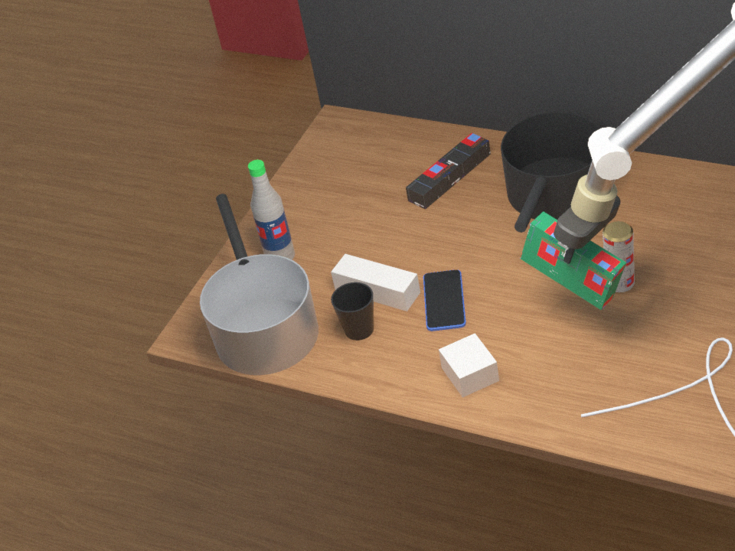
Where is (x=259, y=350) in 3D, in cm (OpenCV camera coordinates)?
(-19.0, 13.4, 242.1)

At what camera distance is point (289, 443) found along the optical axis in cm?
346.6

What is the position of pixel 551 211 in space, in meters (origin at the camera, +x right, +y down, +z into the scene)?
(0.354, -0.123, 2.626)

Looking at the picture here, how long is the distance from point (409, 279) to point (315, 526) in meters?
0.978

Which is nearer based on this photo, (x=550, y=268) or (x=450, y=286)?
(x=550, y=268)

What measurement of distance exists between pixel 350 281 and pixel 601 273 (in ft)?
1.676

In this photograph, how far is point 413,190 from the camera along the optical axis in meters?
2.717

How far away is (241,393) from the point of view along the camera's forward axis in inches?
142.34

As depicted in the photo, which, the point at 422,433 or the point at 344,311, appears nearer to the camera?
the point at 344,311

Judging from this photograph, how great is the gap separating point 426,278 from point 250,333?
378 mm

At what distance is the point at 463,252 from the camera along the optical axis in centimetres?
261.9

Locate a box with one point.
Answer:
(583,268)

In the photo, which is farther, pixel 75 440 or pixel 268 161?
pixel 268 161

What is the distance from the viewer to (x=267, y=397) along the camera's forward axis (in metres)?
3.591

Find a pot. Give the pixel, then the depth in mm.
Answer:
(257, 307), 2591 mm

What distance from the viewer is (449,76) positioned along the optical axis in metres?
2.830

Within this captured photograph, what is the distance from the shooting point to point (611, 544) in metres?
3.103

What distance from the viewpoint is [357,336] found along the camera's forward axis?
8.146ft

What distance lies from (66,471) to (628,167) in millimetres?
1940
